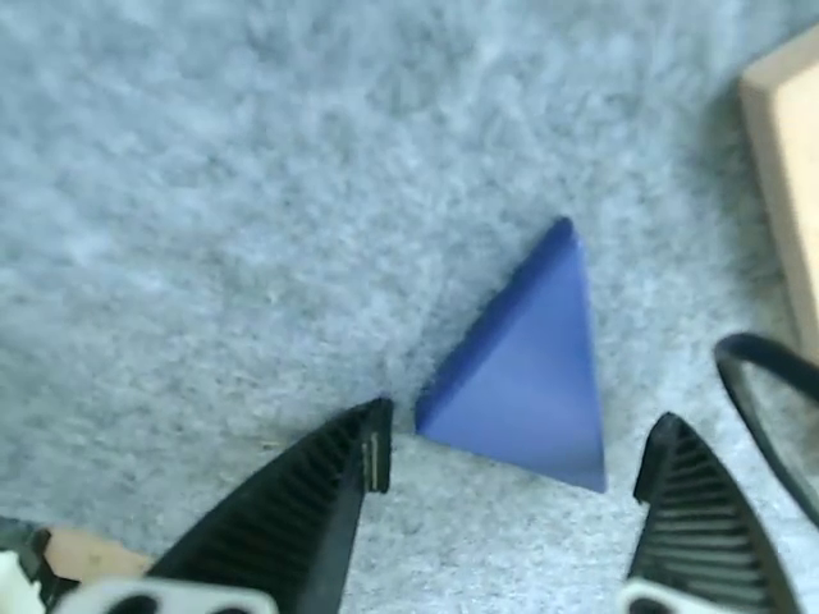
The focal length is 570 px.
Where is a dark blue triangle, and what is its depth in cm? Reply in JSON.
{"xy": [526, 358], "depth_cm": 9.9}
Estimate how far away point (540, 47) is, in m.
0.07
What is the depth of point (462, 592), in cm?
16.8
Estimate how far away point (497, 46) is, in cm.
7.3
